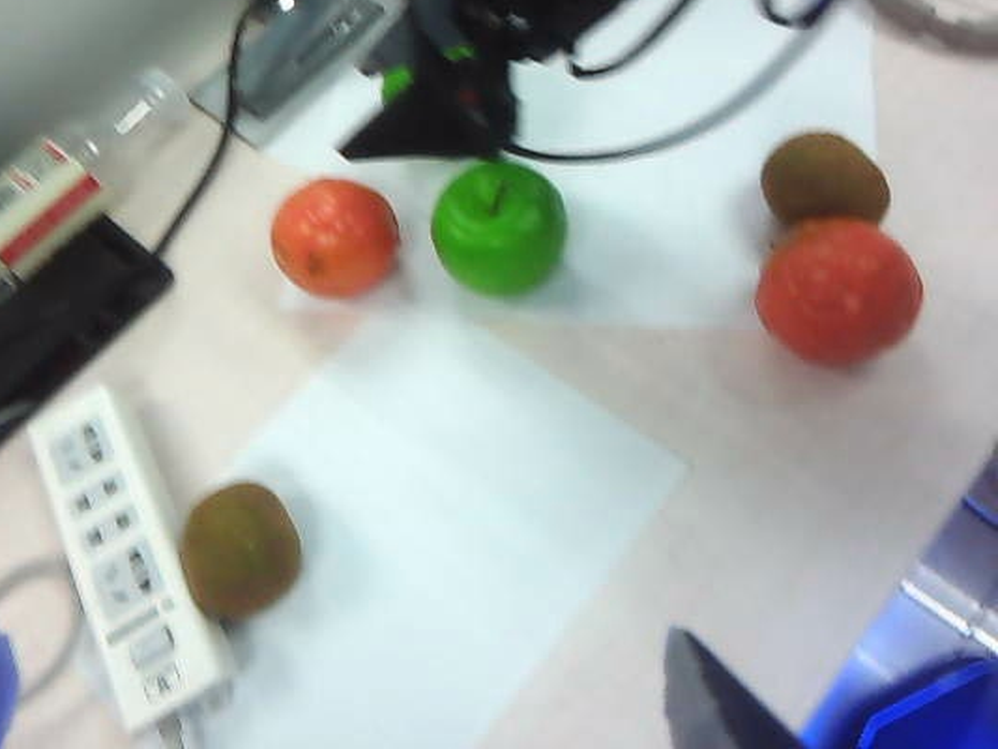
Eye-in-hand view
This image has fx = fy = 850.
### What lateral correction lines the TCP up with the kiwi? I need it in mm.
81 to the left

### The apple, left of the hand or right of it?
right

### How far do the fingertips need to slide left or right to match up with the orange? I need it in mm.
212 to the right

